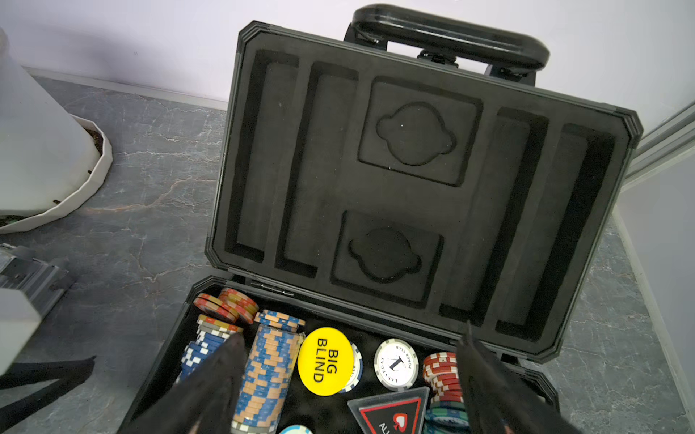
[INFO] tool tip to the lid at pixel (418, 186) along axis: 12.2 cm
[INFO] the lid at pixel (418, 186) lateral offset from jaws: Right: 5.5 cm
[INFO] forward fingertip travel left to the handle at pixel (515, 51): 12.4 cm
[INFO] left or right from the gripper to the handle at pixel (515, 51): Right
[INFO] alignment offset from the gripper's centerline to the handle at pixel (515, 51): Right: 10.8 cm and up: 10.4 cm
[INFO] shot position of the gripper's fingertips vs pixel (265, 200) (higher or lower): Lower
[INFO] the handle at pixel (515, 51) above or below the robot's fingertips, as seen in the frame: Above
